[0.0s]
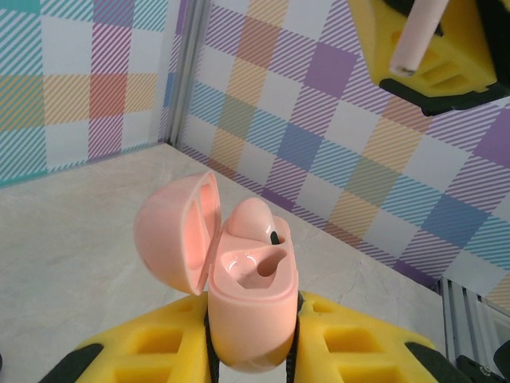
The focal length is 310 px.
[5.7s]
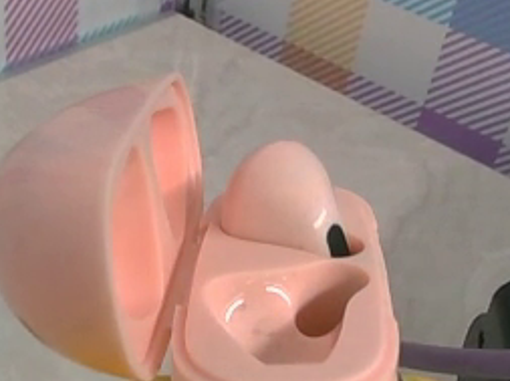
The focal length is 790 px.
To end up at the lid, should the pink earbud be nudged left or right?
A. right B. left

B

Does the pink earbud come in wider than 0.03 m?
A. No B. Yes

A

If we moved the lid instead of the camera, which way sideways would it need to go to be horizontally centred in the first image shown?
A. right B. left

A

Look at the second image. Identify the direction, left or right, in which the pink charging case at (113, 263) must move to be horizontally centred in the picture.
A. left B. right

B

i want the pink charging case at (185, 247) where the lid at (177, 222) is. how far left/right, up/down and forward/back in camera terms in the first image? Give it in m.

left: 0.001 m, up: 0.005 m and back: 0.001 m

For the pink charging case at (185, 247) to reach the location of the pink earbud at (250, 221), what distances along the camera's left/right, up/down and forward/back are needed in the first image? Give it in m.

right: 0.014 m, up: 0.004 m and forward: 0.017 m

